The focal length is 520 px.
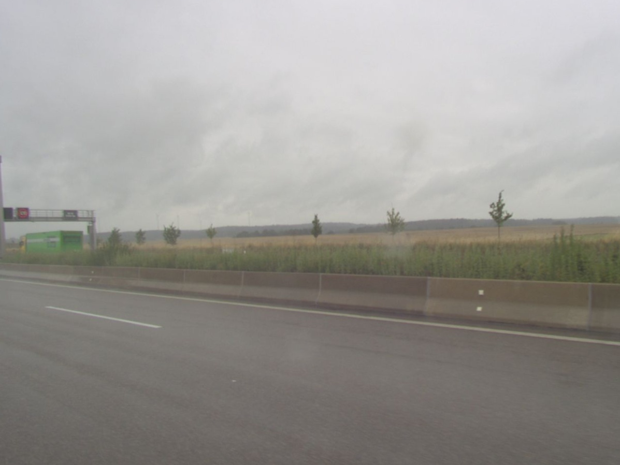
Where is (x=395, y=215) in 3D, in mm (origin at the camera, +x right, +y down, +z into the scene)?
(7397, -1415, 44250)

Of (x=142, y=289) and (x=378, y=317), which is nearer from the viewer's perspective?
(x=378, y=317)

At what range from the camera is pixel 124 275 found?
2260 cm

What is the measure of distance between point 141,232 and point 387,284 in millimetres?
73494

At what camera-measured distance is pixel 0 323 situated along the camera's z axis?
11624 mm

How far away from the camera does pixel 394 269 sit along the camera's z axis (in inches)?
505

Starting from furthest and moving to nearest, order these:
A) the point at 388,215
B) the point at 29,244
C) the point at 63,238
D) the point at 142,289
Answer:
the point at 29,244 → the point at 63,238 → the point at 388,215 → the point at 142,289

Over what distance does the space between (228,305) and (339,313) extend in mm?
3723

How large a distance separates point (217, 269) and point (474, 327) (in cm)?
1022

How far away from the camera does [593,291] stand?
905 centimetres

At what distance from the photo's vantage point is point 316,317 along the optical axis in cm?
1192

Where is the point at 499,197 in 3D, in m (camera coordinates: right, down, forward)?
(13.75, -2.50, 36.68)

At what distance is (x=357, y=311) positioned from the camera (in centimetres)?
1278

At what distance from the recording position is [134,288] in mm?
21593

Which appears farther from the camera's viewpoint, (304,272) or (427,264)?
(304,272)

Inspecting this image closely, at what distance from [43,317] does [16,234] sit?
220ft

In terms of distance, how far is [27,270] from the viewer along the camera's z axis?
31.8 meters

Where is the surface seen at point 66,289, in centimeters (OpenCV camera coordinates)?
(-1097, 250, 2417)

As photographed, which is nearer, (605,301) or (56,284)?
(605,301)

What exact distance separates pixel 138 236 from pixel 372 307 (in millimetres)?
72854

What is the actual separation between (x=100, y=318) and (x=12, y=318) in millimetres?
2541

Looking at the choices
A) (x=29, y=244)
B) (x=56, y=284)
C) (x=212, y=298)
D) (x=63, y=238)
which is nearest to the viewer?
(x=212, y=298)

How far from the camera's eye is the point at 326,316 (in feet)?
39.6
